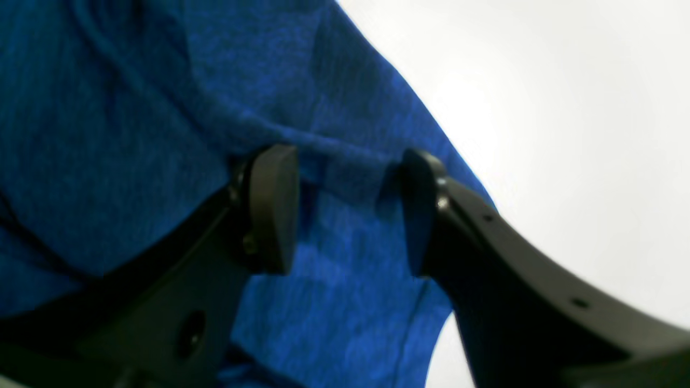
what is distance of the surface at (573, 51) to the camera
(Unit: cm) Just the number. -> 14.2
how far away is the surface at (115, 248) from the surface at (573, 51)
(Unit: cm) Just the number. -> 22.4
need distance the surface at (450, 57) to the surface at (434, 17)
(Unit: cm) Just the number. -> 1.8
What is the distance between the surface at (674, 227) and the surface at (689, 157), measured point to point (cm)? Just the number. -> 4.7
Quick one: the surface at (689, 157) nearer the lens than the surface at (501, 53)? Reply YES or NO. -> NO
